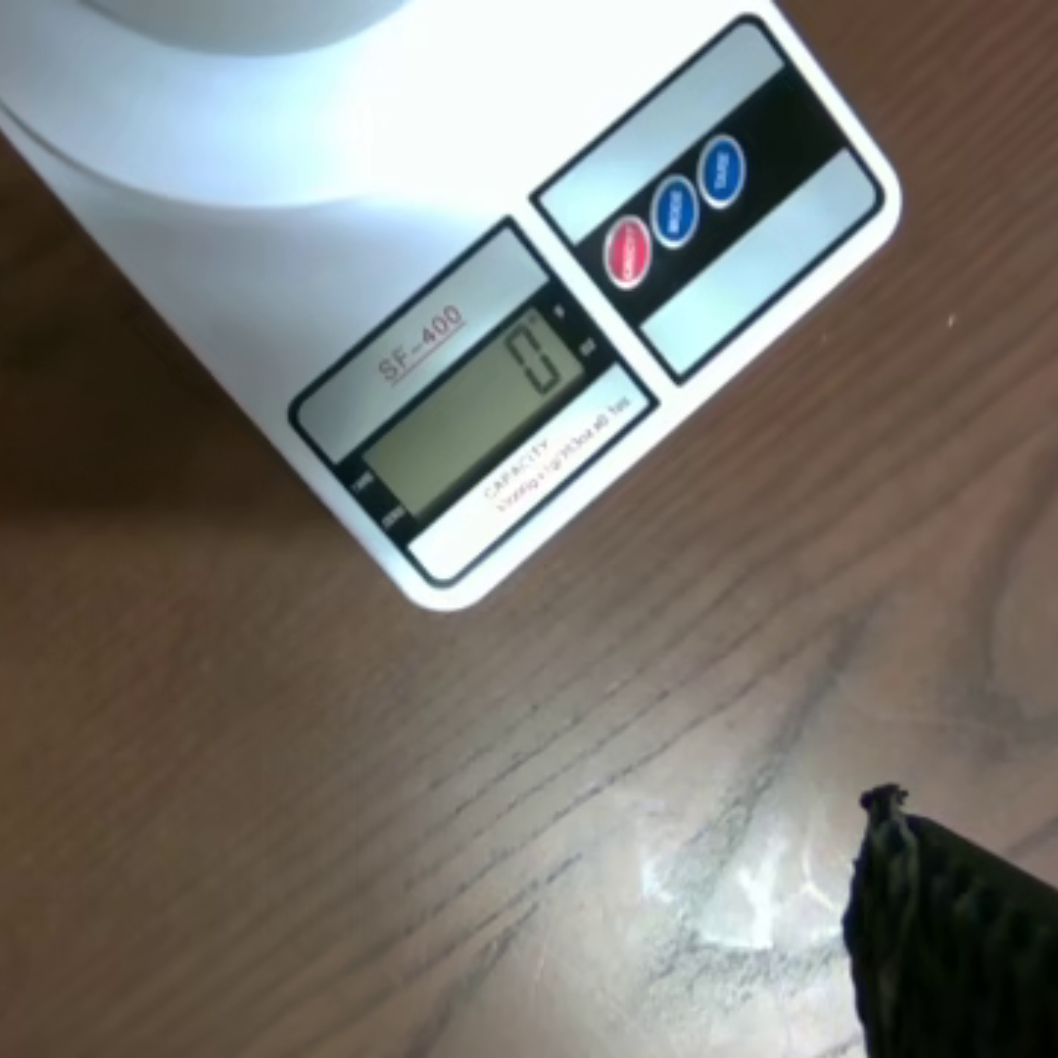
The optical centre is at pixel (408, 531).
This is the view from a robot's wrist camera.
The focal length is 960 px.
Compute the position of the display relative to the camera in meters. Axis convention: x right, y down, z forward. [0.024, -0.035, 0.217]
